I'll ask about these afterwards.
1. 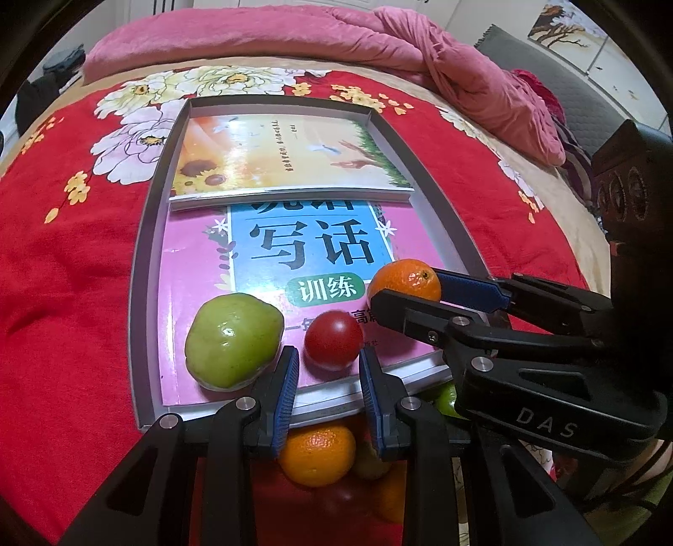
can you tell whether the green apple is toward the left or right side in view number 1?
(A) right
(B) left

(B) left

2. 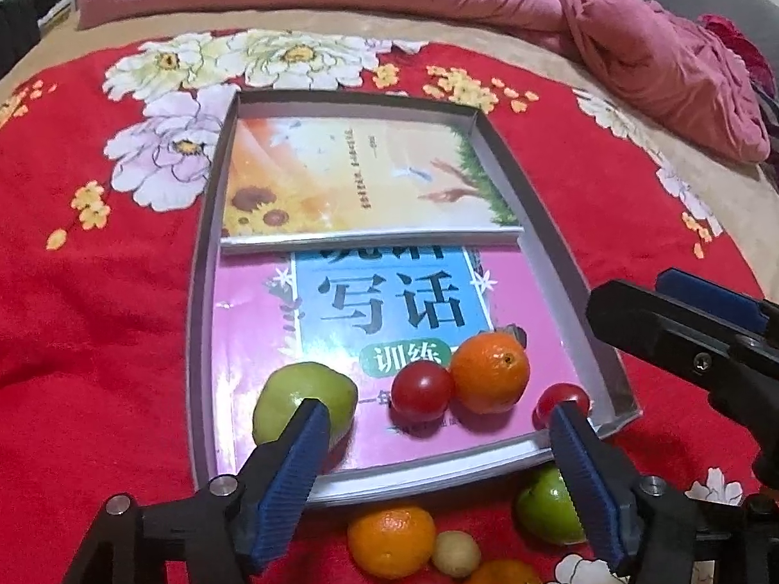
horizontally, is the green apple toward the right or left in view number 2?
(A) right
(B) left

(A) right

